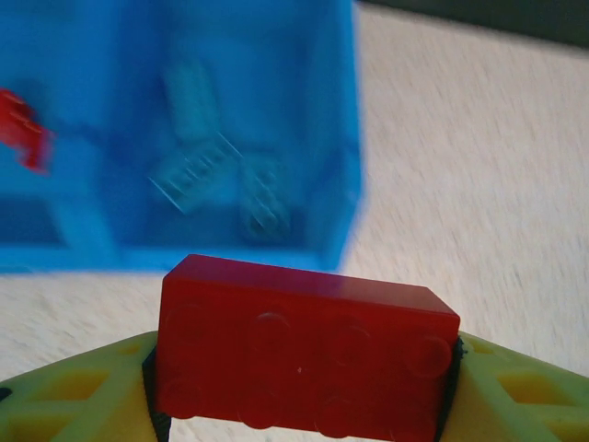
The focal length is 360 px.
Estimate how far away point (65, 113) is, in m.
0.181
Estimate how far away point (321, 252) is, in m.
0.238
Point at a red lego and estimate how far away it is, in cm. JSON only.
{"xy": [332, 354], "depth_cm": 7.3}
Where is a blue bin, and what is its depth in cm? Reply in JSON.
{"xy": [88, 62], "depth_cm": 19.0}
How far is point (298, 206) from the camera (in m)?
0.299
